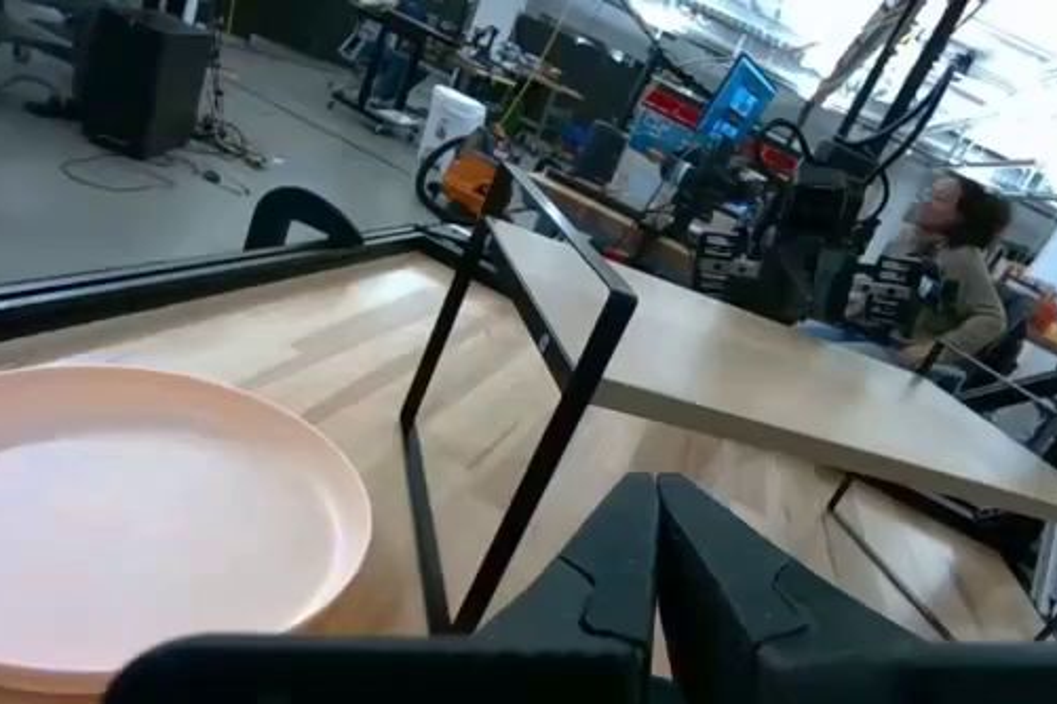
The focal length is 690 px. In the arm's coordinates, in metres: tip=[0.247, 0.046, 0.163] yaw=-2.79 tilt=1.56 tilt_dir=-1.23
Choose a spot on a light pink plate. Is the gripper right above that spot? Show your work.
Light pink plate: pixel (146, 509)
Spot straight below the gripper: below the image
Gap right in the image ≈ -0.154 m
Gap up in the image ≈ 0.165 m
Image right, in the arm's axes = (cos(yaw), sin(yaw)) = (cos(-2.79), sin(-2.79)) = (-0.939, -0.344)
Image up, in the arm's axes = (-sin(yaw), cos(yaw)) = (0.344, -0.939)
Move = gap right × image right + gap up × image up = -0.154 × (-0.939, -0.344) + 0.165 × (0.344, -0.939) = (0.201, -0.102) m
Goal = tip + move = (0.247, 0.046) + (0.201, -0.102) = (0.448, -0.056) m
Distance to move = √(0.201² + (-0.102)²) = 0.225 m
Lined up (within 0.02 m)? 0.225 ≥ 0.02, so no
